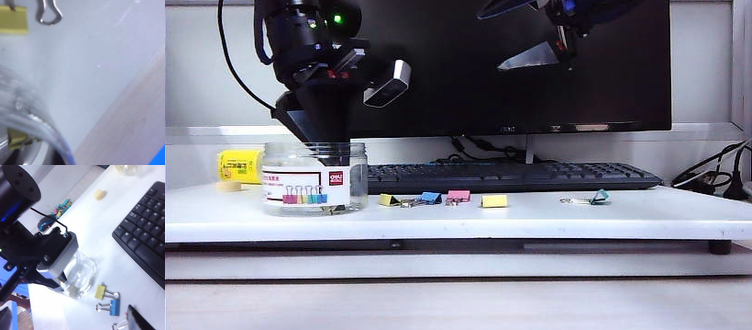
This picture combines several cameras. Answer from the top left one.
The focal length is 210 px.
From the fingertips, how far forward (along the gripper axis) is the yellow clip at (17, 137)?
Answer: about 3 cm
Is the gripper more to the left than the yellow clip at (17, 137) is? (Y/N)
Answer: N
